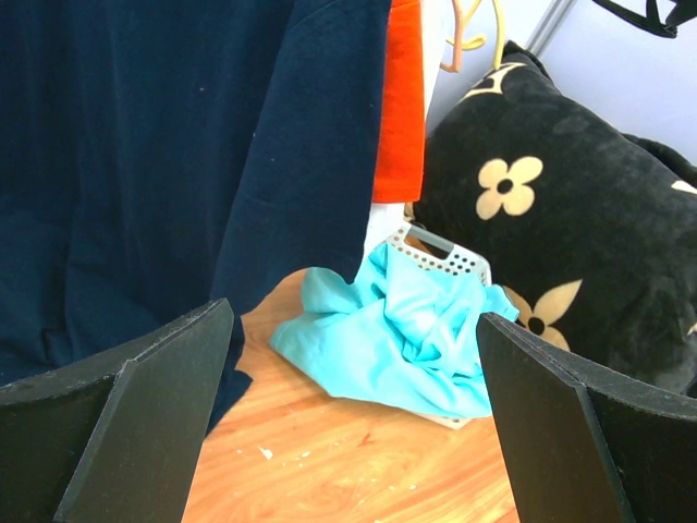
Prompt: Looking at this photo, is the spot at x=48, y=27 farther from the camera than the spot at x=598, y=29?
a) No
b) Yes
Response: a

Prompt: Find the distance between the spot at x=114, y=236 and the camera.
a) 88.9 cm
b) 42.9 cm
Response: b

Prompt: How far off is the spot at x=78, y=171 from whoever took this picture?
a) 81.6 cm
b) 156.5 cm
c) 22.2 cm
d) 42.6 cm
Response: d

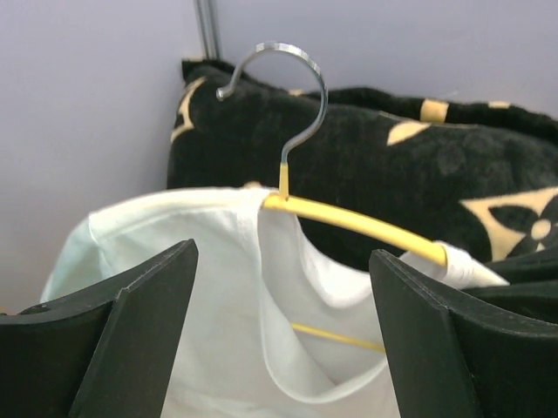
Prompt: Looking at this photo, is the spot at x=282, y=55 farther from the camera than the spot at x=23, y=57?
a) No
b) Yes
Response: b

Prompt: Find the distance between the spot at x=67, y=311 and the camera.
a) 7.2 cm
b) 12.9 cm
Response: a

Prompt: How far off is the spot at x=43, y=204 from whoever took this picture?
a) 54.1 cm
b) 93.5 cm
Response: a

